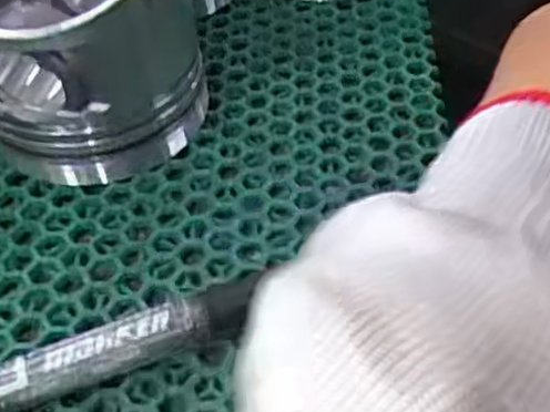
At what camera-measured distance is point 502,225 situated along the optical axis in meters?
0.162

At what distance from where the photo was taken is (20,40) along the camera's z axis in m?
0.262

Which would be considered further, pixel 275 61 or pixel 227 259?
pixel 275 61

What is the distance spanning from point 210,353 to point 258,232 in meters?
0.051

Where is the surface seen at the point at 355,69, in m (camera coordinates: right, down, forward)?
(0.037, -0.064, 0.353)

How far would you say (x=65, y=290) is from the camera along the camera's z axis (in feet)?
0.941

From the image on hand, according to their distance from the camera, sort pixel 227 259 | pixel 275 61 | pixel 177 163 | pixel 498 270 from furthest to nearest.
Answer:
pixel 275 61, pixel 177 163, pixel 227 259, pixel 498 270

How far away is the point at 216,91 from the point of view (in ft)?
1.149

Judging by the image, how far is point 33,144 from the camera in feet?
0.984

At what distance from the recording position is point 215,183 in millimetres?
313

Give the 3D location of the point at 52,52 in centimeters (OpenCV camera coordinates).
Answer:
(-7.4, -5.2, 26.5)

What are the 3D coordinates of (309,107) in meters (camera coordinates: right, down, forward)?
(0.015, -0.043, 0.337)

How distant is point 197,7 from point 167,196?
0.118m

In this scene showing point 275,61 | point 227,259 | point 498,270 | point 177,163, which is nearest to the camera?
point 498,270

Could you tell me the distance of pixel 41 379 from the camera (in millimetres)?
245

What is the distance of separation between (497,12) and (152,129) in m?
0.995

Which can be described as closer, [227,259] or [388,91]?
[227,259]

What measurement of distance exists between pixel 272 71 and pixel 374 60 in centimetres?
4.8

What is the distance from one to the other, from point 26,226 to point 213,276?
0.077m

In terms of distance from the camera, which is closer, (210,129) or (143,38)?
(143,38)

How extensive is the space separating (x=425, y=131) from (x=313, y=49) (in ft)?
0.252

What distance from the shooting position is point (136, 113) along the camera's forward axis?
11.76 inches

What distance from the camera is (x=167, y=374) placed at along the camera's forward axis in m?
0.261
